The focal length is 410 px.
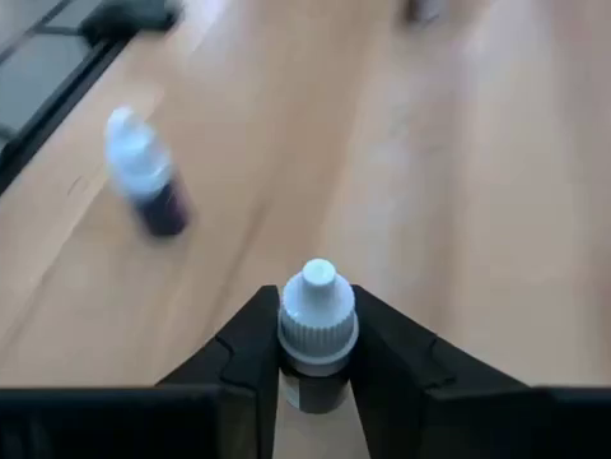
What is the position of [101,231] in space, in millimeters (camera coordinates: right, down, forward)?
(-79, 1, 151)

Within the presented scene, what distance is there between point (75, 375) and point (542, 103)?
0.205 meters

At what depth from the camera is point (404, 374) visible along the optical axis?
66 millimetres

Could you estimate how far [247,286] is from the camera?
13.6cm

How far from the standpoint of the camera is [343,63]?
207 mm

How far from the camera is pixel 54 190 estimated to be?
0.540 ft

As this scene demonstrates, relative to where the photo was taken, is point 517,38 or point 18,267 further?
point 517,38

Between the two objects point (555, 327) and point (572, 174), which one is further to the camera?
point (572, 174)

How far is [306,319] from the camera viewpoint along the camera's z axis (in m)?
0.076

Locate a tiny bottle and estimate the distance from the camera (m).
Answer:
(313, 318), 0.076 m

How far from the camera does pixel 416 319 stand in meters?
0.127

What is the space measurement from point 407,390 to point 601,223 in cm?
11.8

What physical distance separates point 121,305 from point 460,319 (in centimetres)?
10.8

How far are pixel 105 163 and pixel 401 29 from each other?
16.5 cm

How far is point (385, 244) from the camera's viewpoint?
0.144 meters

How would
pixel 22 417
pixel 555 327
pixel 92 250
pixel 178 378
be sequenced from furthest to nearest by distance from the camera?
pixel 92 250
pixel 555 327
pixel 178 378
pixel 22 417

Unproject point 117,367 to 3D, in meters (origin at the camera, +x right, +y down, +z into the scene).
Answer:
(-0.058, 0.042, 0.121)

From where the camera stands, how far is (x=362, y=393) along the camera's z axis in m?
0.087
